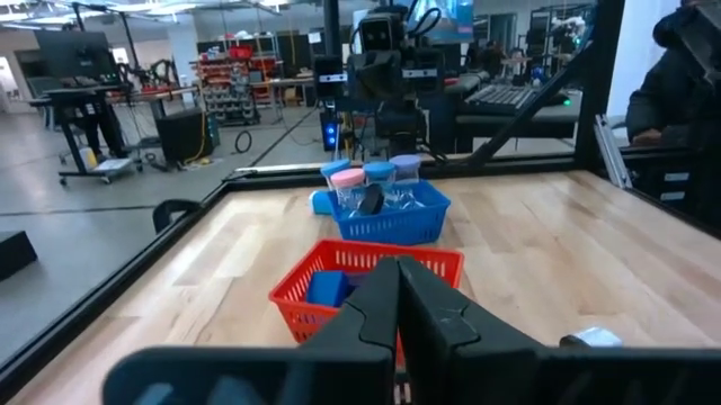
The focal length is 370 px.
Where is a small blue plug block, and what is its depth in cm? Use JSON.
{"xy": [329, 281], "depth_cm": 34.7}
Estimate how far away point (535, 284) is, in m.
0.390
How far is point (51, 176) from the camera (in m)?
3.991
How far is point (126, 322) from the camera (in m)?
0.378
